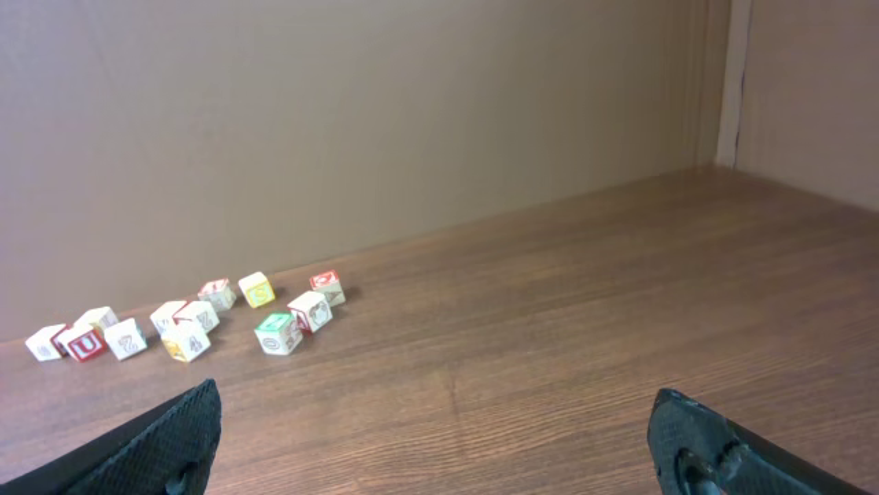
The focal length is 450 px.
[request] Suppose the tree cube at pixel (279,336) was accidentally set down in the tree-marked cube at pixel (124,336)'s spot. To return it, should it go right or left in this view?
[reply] Right
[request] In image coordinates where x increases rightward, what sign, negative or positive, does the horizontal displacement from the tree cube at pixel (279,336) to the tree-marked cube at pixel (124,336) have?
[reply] Negative
